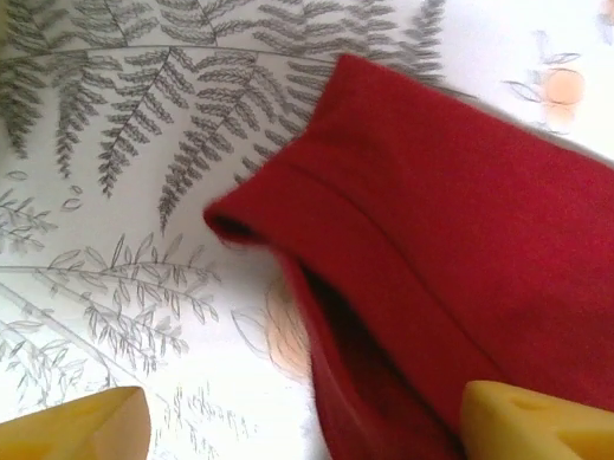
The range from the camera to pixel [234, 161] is 5.2 in.
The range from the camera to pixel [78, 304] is 5.1 in.
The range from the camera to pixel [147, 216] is 5.2 in.
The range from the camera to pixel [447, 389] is 4.3 in.
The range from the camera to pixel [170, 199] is 5.2 in.
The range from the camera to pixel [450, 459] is 3.8 in.
